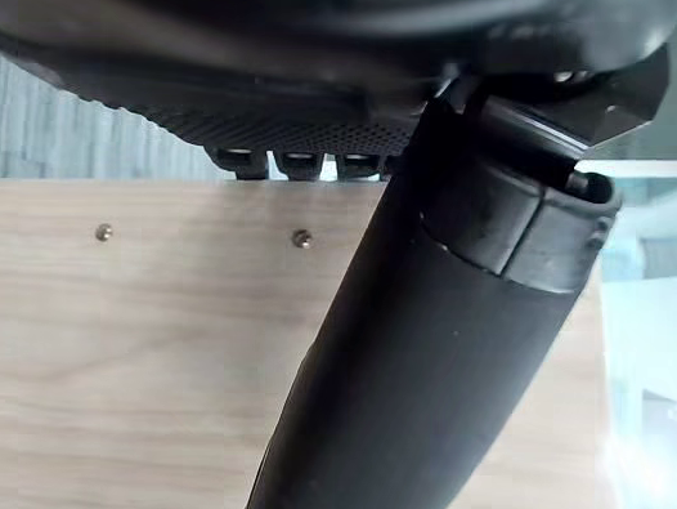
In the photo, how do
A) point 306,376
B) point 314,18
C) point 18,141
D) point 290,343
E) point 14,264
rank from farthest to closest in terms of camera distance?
1. point 18,141
2. point 14,264
3. point 290,343
4. point 306,376
5. point 314,18

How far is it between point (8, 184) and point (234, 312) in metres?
0.132

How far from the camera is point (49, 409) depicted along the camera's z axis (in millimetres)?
148

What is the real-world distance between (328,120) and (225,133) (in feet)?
0.094

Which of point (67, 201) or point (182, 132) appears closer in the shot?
point (182, 132)

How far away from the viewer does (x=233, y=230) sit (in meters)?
0.156

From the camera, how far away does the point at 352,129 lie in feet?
0.258

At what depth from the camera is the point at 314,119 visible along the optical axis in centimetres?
6.8

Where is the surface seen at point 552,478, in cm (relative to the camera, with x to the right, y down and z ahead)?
(6.5, 6.9, 11.1)

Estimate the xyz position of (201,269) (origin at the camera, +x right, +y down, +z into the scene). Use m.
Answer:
(-0.054, 0.006, 0.154)

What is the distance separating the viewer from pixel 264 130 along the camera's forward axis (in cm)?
8.3

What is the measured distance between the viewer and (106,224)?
0.168 metres

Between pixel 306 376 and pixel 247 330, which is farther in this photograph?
pixel 247 330

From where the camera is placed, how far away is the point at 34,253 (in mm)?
172

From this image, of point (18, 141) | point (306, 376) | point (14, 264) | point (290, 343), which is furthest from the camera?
point (18, 141)

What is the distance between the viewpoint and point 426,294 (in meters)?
0.052

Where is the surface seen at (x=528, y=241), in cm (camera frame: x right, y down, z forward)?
(2.4, -0.2, 4.8)

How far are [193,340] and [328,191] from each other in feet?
0.247

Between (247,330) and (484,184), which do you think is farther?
(247,330)

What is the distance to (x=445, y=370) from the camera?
0.170 ft

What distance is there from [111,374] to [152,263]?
0.044m

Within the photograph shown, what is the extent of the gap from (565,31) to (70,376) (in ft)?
0.594

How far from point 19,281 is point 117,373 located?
0.213 ft
